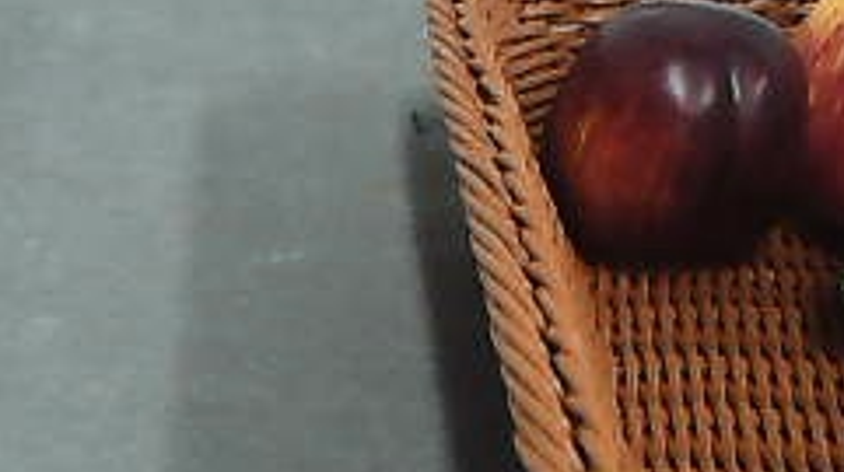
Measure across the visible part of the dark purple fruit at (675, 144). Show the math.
Physical size ≈ 6.3 cm
Opposite edges: (675, 1), (675, 263)
Apparent size = 263 - 1 = 262 px
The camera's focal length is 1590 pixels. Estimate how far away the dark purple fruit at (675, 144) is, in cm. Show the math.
Distance from the camera = focal length · physical size / apparent size = 1590 · 6.3 / 262 = 38.2 cm
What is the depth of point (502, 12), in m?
0.420
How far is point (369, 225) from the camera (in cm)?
41.9
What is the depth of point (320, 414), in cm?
34.6
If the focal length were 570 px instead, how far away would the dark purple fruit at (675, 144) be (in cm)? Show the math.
Distance from the camera = focal length · physical size / apparent size = 570 · 6.3 / 262 = 13.7 cm
